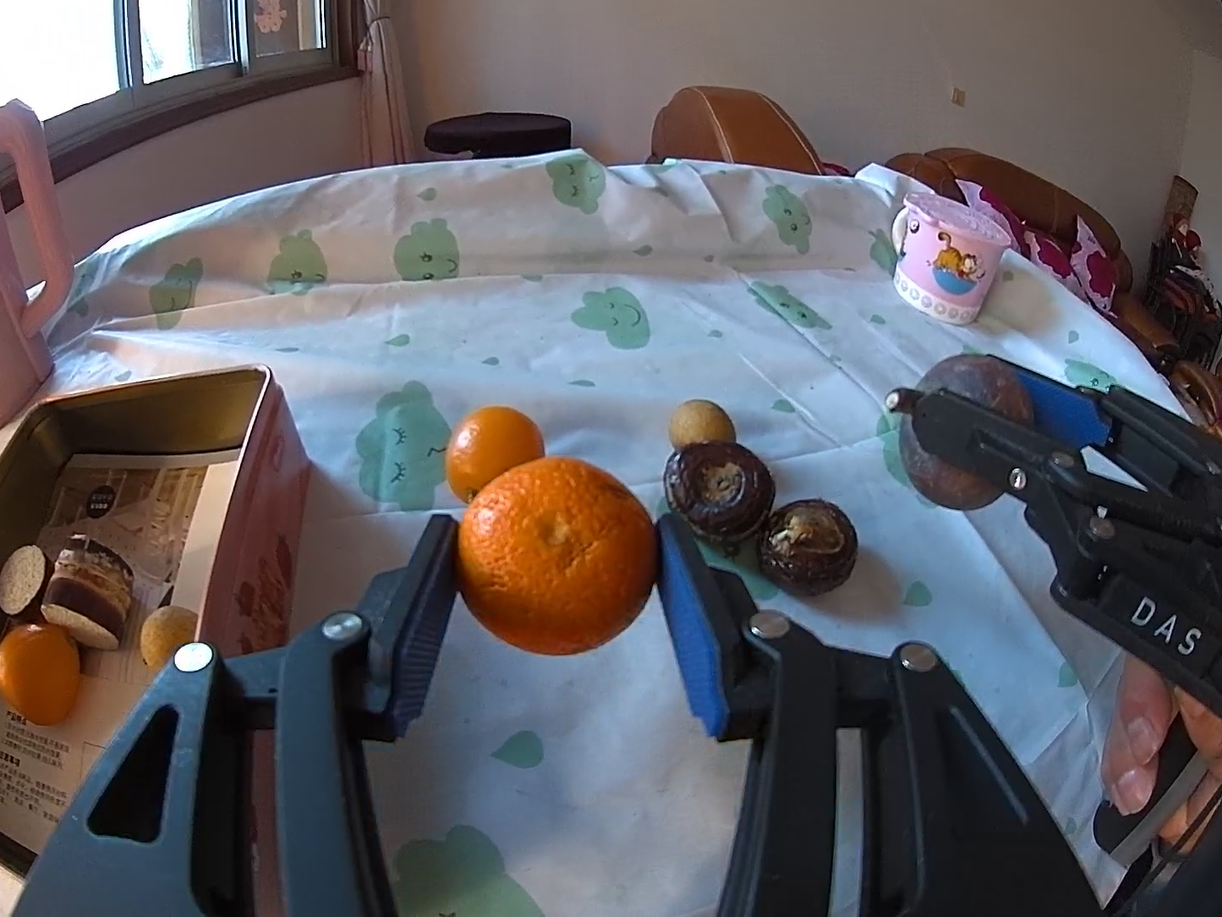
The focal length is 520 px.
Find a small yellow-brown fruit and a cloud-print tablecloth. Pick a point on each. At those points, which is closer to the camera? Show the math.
Small yellow-brown fruit: pixel (703, 423), depth ≈ 19.7 cm
Cloud-print tablecloth: pixel (487, 309), depth ≈ 30.3 cm
Compare the depths: 19.7 < 30.3
Answer: small yellow-brown fruit
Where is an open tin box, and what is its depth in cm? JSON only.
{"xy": [267, 461], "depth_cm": 15.4}
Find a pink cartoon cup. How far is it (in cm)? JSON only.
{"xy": [948, 271], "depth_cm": 30.7}
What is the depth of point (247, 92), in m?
1.205
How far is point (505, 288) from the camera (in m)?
0.321
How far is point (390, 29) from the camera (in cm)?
174.2
